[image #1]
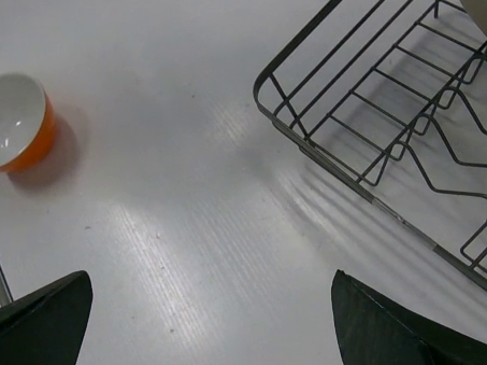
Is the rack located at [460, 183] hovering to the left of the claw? no
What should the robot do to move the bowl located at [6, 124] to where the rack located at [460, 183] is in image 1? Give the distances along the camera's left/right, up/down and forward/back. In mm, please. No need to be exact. right 455 mm, down 85 mm, back 137 mm
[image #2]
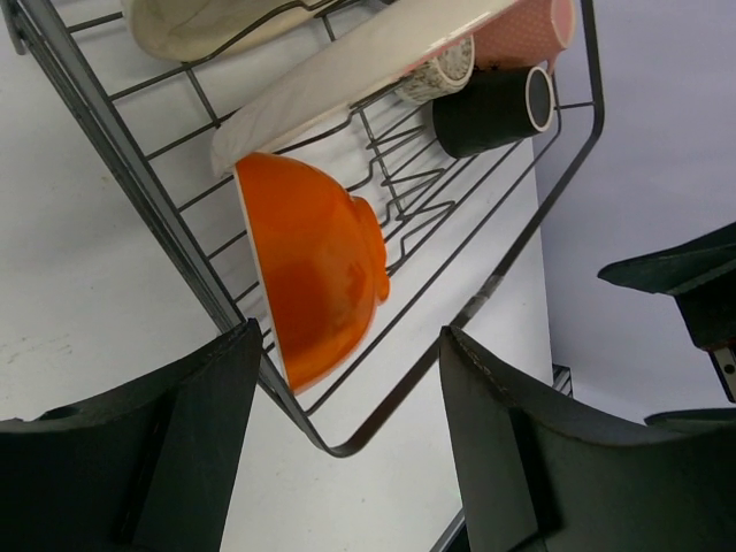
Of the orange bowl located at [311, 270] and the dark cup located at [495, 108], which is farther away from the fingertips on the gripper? the dark cup
